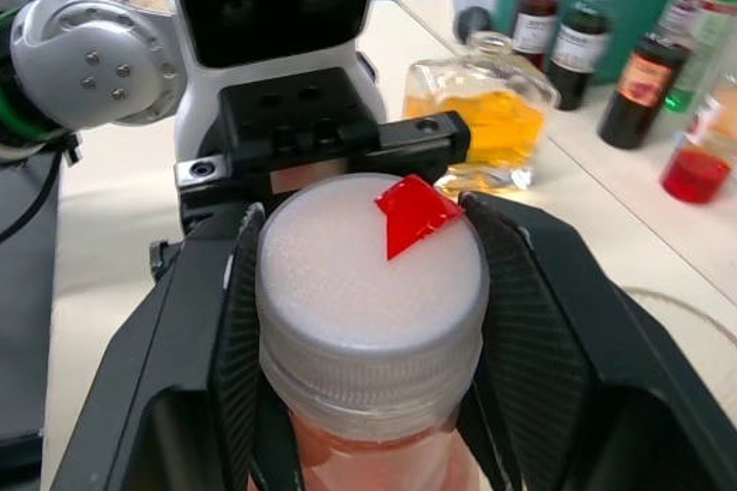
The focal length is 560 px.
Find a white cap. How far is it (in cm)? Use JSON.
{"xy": [371, 340], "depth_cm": 7.5}
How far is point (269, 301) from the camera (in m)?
0.082
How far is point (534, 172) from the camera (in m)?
0.432
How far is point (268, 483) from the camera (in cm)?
9.6
